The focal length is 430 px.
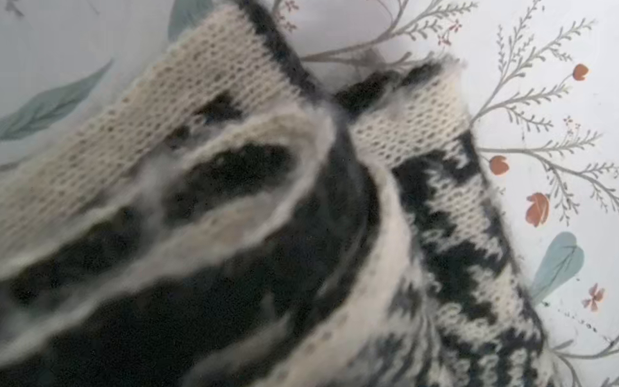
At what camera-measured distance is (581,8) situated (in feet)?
0.424

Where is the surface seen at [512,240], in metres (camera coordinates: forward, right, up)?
(0.137, 0.066, -0.014)

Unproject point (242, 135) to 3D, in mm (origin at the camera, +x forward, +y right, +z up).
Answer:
(101, -15, 13)

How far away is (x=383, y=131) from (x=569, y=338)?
108 mm

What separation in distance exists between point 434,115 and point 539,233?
0.059 meters

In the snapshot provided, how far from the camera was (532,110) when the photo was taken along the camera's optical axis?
131 millimetres

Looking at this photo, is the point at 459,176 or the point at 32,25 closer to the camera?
the point at 32,25

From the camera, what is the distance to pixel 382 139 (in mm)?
113

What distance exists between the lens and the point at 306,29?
0.107m

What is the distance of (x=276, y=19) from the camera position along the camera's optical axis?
0.104 metres

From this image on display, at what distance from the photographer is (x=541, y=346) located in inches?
5.38

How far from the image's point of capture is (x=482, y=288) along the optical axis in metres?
0.125

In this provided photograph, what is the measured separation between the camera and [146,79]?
98 millimetres

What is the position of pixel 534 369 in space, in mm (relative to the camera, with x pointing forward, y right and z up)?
(135, 72, -52)

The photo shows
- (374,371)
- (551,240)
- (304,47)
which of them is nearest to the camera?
(374,371)

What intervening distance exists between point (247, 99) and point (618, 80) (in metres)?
0.128

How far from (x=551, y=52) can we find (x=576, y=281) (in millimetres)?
77

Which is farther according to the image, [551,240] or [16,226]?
[551,240]

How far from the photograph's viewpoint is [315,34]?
0.353 feet

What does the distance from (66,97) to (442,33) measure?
9.5 centimetres

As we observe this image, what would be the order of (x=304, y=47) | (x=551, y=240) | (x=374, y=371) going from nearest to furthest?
(x=374, y=371), (x=304, y=47), (x=551, y=240)

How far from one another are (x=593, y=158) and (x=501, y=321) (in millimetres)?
64

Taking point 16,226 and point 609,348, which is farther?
point 609,348
